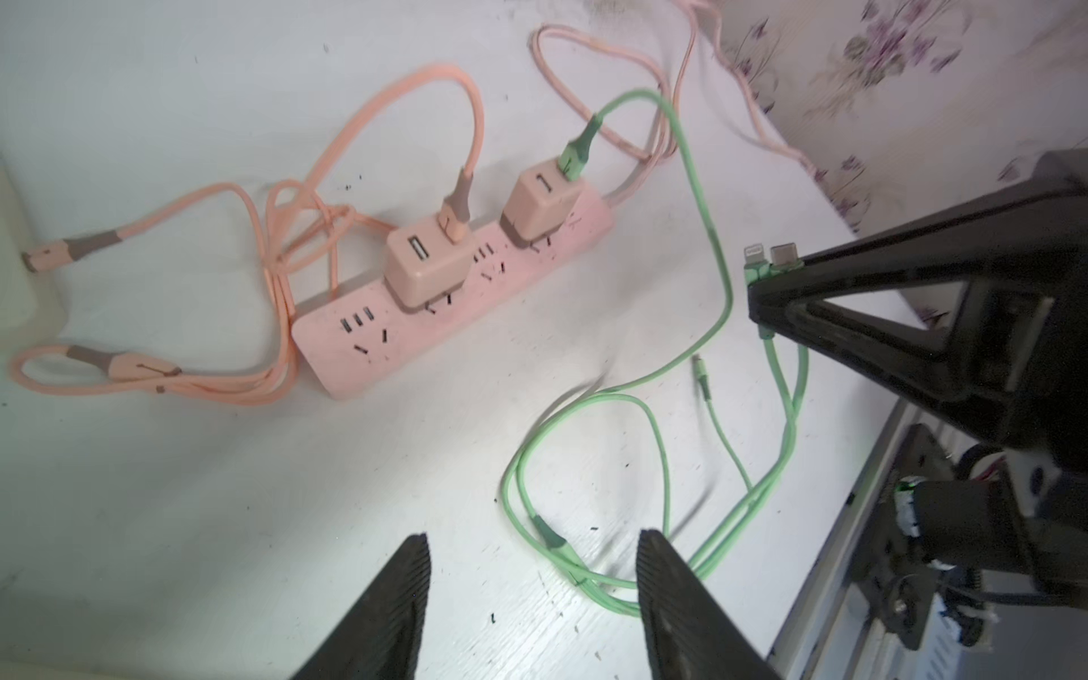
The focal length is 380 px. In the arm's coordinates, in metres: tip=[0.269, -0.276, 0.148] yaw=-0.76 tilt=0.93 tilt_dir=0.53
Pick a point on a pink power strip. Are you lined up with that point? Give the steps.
Pink power strip: pixel (364, 364)
Going straight down, the gripper lands at: (453, 531)
Offset right in the picture ≈ -0.057 m
Offset up in the picture ≈ 0.076 m
Picture right, in the arm's axes = (cos(yaw), sin(yaw)) = (cos(-0.76), sin(-0.76)) = (0.725, -0.689)
Picture up, in the arm's axes = (-sin(yaw), cos(yaw)) = (0.689, 0.725)
Move = offset right × picture right + offset up × picture up = -0.057 × (0.725, -0.689) + 0.076 × (0.689, 0.725) = (0.011, 0.094) m
New position = tip + move = (0.269, -0.276) + (0.011, 0.094) = (0.280, -0.182) m
Length of the move = √(0.011² + 0.094²) = 0.095 m
Lined up (within 0.02 m)? 0.095 ≥ 0.02, so no
